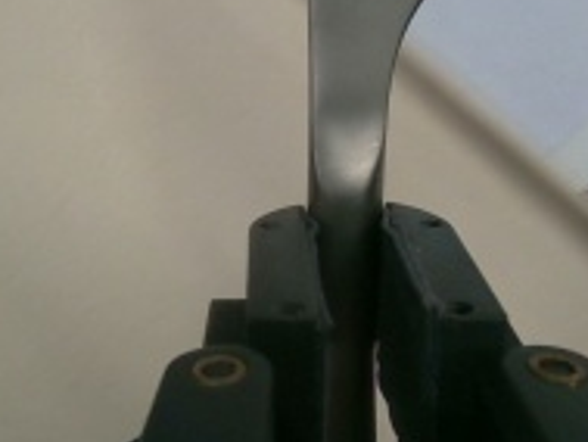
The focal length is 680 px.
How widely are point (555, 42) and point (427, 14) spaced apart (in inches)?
1.59

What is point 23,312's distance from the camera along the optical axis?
8.14 inches

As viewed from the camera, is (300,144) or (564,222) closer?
(564,222)

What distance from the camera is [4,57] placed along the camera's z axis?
0.778 ft

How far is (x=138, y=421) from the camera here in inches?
7.55

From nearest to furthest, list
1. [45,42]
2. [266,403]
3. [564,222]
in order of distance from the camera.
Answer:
[266,403], [564,222], [45,42]

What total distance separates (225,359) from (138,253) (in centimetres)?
14.1

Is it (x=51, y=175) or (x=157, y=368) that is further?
(x=51, y=175)

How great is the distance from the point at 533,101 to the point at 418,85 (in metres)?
0.035

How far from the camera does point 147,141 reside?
0.718ft

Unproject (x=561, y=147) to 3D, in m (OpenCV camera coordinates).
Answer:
(0.078, -0.021, 0.199)

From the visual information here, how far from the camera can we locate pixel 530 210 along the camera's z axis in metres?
0.192

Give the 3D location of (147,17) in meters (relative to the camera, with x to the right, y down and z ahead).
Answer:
(-0.051, -0.071, 0.234)

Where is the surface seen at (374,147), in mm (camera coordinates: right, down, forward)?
(12, -11, 99)

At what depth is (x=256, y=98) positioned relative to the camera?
21.8 cm

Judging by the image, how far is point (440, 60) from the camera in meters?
0.214

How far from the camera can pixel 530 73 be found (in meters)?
0.208

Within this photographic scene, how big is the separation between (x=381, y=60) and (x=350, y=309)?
1.44 inches

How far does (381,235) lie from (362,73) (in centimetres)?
2.4

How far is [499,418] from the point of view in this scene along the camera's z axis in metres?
0.070

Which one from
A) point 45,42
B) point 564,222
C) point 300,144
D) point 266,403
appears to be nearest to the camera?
point 266,403

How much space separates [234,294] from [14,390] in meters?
0.072

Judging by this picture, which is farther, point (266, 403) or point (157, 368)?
point (157, 368)
